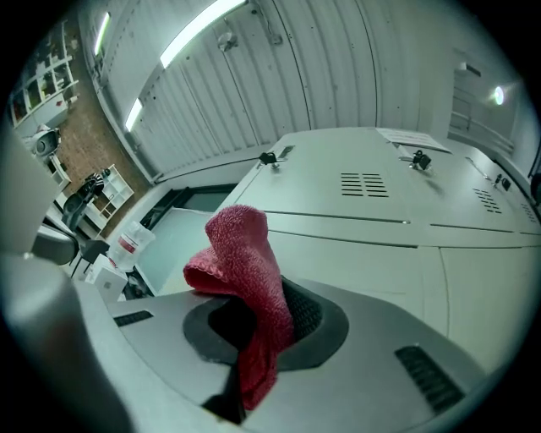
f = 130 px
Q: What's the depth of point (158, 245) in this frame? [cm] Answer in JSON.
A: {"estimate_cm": 158.1}
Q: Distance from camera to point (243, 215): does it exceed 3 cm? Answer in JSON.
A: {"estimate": true}
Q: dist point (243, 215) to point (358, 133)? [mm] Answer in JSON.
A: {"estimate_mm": 459}
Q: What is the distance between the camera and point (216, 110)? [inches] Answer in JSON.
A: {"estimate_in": 54.7}
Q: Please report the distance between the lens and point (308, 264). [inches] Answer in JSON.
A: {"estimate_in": 4.5}
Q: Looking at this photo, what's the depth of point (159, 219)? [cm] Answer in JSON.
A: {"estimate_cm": 212.6}
